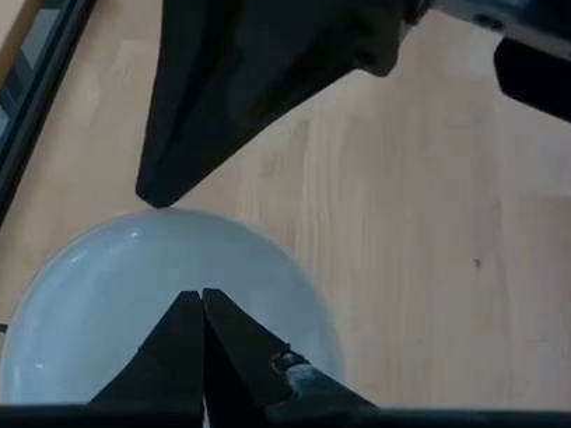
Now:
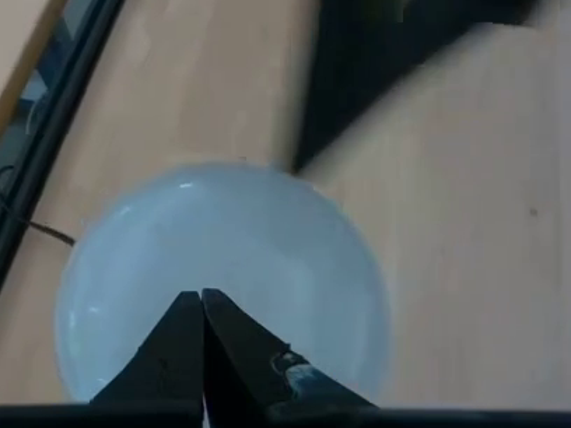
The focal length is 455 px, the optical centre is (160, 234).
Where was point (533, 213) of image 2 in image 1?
[478, 264]
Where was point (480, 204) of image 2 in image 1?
[427, 257]
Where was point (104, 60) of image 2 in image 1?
[53, 115]
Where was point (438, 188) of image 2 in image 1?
[386, 240]
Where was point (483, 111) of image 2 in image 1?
[425, 161]
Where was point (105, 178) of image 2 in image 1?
[54, 237]
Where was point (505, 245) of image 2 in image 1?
[453, 298]
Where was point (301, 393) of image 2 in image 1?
on the gripper
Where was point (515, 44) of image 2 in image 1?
[452, 94]
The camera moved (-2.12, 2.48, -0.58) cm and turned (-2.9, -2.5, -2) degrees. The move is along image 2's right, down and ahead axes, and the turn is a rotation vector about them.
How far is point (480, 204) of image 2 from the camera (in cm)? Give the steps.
In image 1: (427, 257)
Lens distortion: small
Without the rotation = (427, 257) rotated by (2.9, 2.5, 2) degrees = (453, 244)
Disparity in y = 244 - 204 = 40 px
Pixels from centre = 244 - 234 = 10 px
Depth = (focal length * move down - pixels from centre * move ahead) / disparity = (455 * 2.48 - 10 * (-0.58)) / 40 = (1128.4 - (-5.8)) / 40 = 1134.2 / 40 = 28.4 cm
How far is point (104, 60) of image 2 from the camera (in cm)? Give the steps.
In image 1: (53, 115)
Lens distortion: small
Without the rotation = (53, 115) rotated by (2.9, 2.5, 2) degrees = (77, 88)
Disparity in y = 88 - 60 = 28 px
Pixels from centre = 88 - 234 = -146 px
Depth = (focal length * move down - pixels from centre * move ahead) / disparity = (455 * 2.48 - (-146) * (-0.58)) / 28 = (1128.4 - 84.68) / 28 = 1043.72 / 28 = 37.3 cm
